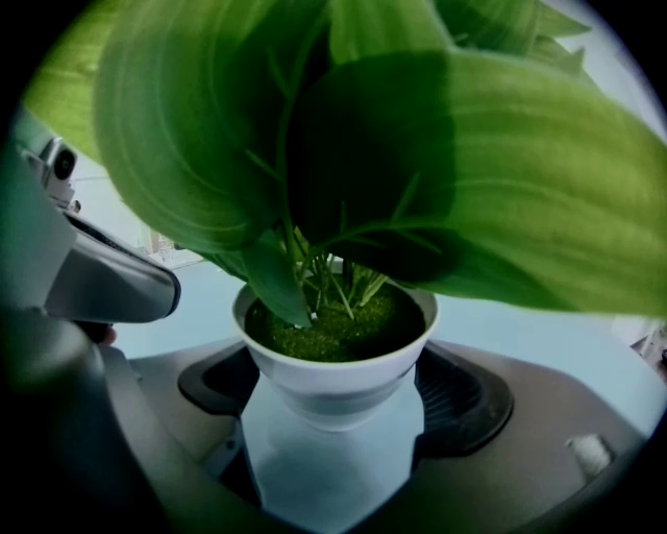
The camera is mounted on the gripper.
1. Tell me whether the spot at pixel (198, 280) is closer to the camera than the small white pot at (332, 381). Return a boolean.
False
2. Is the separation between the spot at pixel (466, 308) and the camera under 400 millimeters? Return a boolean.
True
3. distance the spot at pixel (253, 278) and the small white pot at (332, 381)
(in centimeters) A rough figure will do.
6 centimeters.
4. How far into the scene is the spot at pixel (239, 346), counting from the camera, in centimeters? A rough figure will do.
8 centimeters.
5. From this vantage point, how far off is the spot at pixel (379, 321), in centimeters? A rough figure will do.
10 centimeters.
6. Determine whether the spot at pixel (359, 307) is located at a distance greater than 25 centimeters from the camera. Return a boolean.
False
